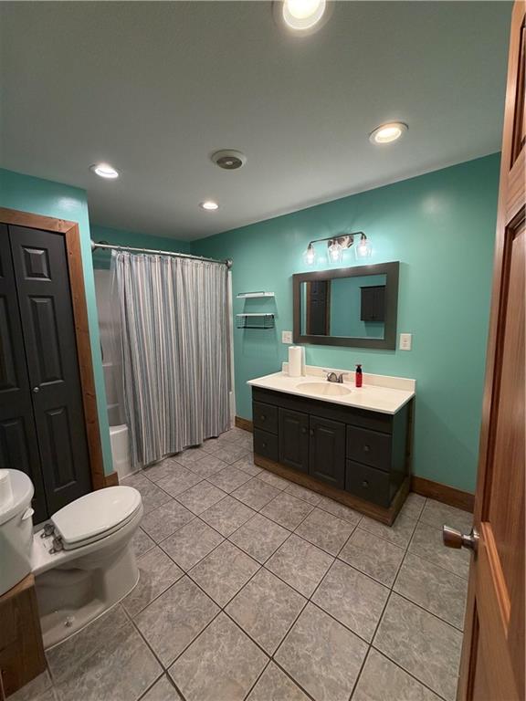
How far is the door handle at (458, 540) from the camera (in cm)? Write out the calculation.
Opposite edges: (442, 536), (478, 541)
Physical size: about 8.6 cm
Size in pixels = sqrt((478 - 442)^2 + (541 - 536)^2) = 36 px
Focal length: about 280 px
Distance from the camera = focal length * physical size / size in pixels = 280 * 8.6 / 36 = 66.9 cm
